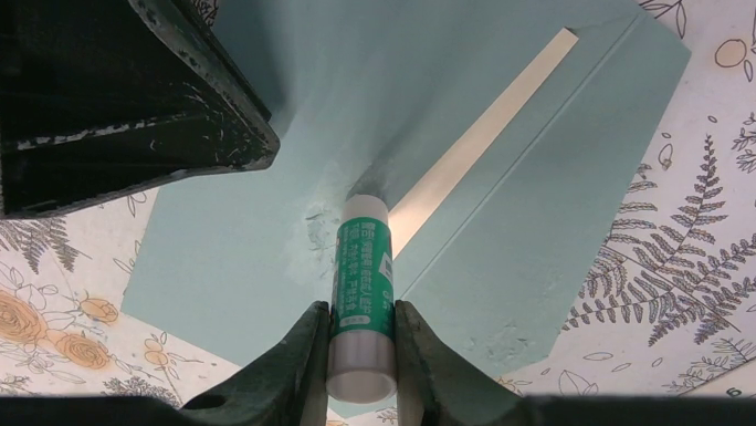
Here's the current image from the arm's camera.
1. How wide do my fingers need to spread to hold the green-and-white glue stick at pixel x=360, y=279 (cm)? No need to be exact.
2 cm
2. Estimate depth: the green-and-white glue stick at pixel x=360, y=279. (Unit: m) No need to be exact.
0.14 m
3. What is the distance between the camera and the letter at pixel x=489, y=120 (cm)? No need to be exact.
16 cm
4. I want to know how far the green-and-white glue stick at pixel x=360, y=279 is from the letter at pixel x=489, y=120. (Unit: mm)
69 mm
